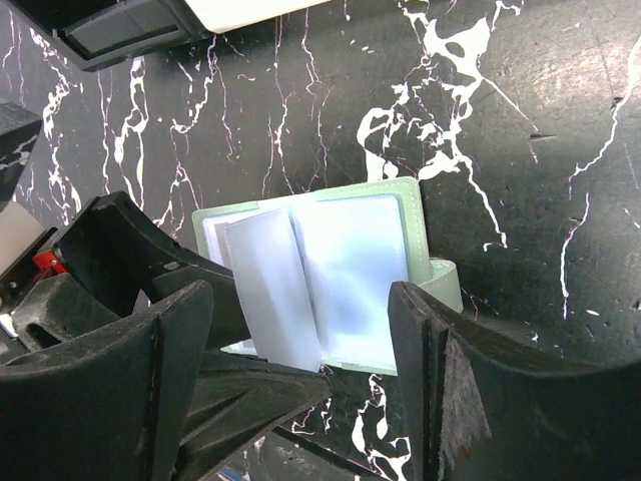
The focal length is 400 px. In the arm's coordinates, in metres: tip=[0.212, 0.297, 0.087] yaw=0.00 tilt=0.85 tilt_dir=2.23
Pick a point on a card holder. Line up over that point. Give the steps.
Card holder: at (346, 265)
Where the gripper would land: (373, 252)
Gap right in the picture: about -0.015 m
Gap up in the picture: about -0.009 m
Picture right, in the arm's axes = (cos(yaw), sin(yaw)) = (cos(0.00), sin(0.00)) = (1.000, 0.000)
Picture up, in the arm's axes = (-sin(yaw), cos(yaw)) = (0.000, 1.000)
Move = gap right * picture right + gap up * picture up = -0.015 * (1.000, 0.000) + (-0.009) * (0.000, 1.000) = (-0.015, -0.009) m
Target = tip + move = (0.212, 0.297) + (-0.015, -0.009) = (0.197, 0.288) m
Distance to move = sqrt((-0.015)^2 + (-0.009)^2) = 0.017 m
Lined up already (within 0.02 m)? 0.017 < 0.02, so yes
